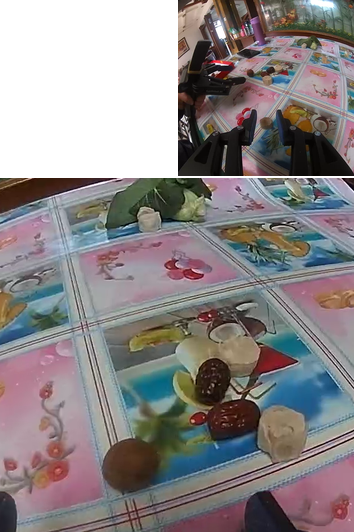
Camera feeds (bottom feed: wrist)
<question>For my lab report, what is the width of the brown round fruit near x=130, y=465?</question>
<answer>2.5 centimetres</answer>
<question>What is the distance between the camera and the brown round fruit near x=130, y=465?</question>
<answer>15.0 centimetres</answer>
